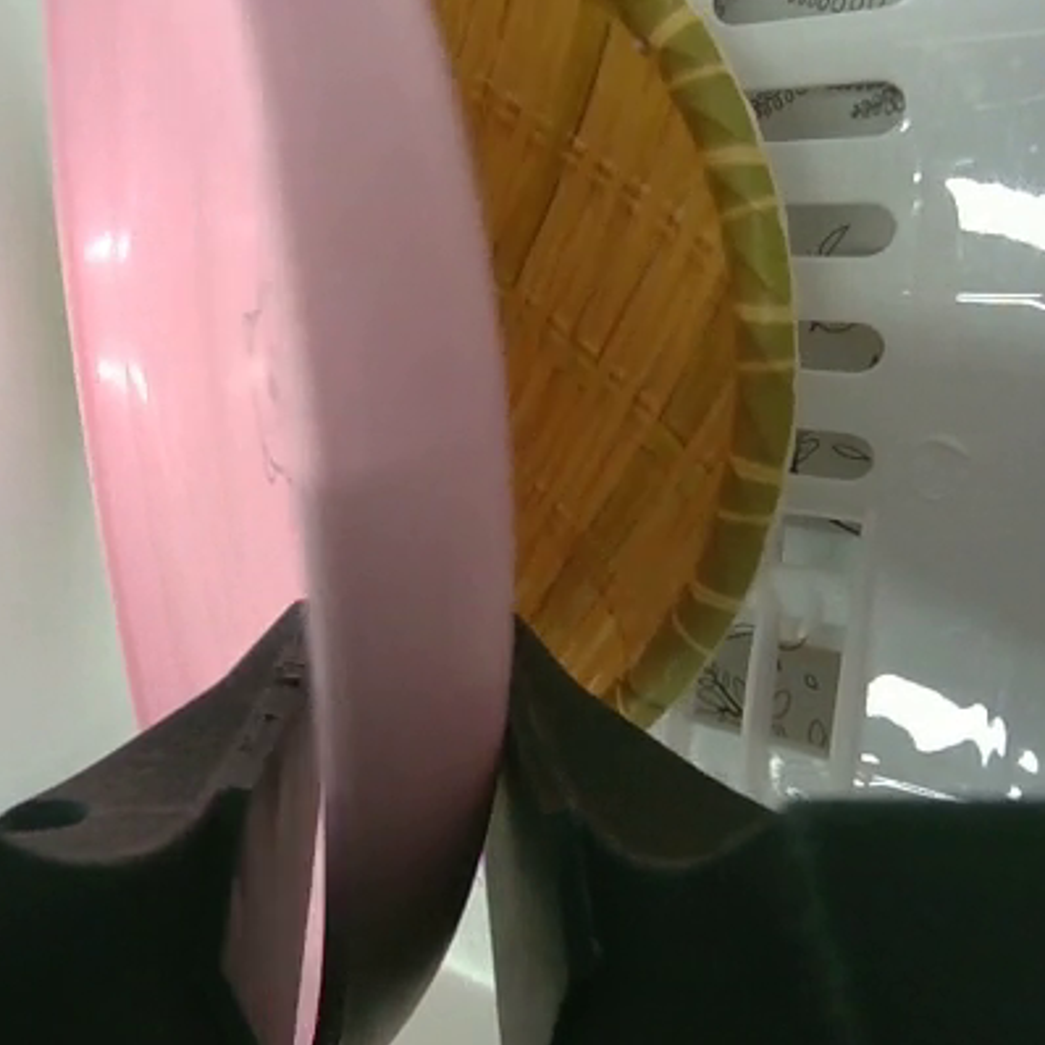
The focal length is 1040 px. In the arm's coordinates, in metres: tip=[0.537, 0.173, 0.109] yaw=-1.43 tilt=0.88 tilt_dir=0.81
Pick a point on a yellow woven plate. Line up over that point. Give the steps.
Yellow woven plate: at (639, 255)
Spot straight below the gripper: (555, 551)
Gap right in the image ≈ 0.013 m
Gap up in the image ≈ 0.052 m
Image right, in the arm's axes = (cos(yaw), sin(yaw)) = (cos(-1.43), sin(-1.43)) = (0.140, -0.990)
Image up, in the arm's axes = (-sin(yaw), cos(yaw)) = (0.990, 0.140)
Move = gap right × image right + gap up × image up = 0.013 × (0.140, -0.990) + 0.052 × (0.990, 0.140) = (0.053, -0.006) m
Target = tip + move = (0.537, 0.173) + (0.053, -0.006) = (0.590, 0.167) m
Distance to move = √(0.053² + (-0.006)²) = 0.053 m
Lined up to begin with (within 0.02 m)? 0.053 ≥ 0.02, so no
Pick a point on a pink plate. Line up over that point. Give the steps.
Pink plate: at (324, 282)
Spot straight below the gripper: (555, 551)
Gap right in the image ≈ 0.037 m, ignoring height (the point only appears left of the landing spot because of the viewpoint)
Gap up in the image ≈ 0.049 m
Image right, in the arm's axes = (cos(yaw), sin(yaw)) = (cos(-1.43), sin(-1.43)) = (0.140, -0.990)
Image up, in the arm's axes = (-sin(yaw), cos(yaw)) = (0.990, 0.140)
Move = gap right × image right + gap up × image up = 0.037 × (0.140, -0.990) + 0.049 × (0.990, 0.140) = (0.054, -0.030) m
Target = tip + move = (0.537, 0.173) + (0.054, -0.030) = (0.591, 0.143) m
Distance to move = √(0.054² + (-0.030)²) = 0.062 m
Lined up to begin with (within 0.02 m)? 0.062 ≥ 0.02, so no
